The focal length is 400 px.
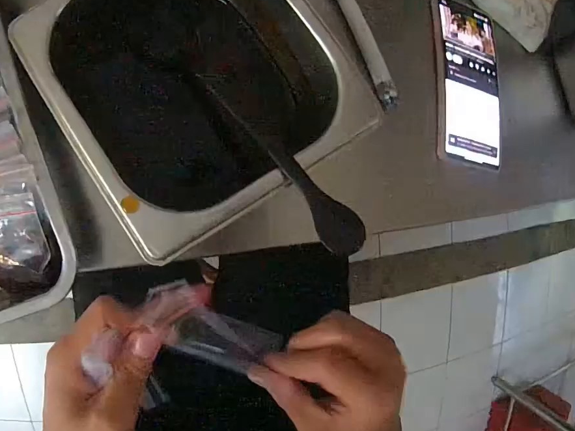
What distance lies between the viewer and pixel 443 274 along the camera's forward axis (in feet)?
4.41

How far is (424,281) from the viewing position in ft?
4.28

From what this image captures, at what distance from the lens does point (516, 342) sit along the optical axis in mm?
1457

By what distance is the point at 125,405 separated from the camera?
7.75 inches

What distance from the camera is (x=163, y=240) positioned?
0.662 ft

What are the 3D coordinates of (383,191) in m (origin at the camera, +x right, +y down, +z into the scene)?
(0.085, -0.021, 0.344)

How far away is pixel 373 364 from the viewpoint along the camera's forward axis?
225mm

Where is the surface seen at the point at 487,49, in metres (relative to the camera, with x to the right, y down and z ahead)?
(0.226, -0.170, 0.366)

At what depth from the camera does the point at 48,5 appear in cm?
18.6

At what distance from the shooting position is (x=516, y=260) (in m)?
1.58

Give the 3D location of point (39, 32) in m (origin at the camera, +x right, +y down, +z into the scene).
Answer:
(-0.136, -0.111, 0.184)

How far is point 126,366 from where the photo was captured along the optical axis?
203 mm
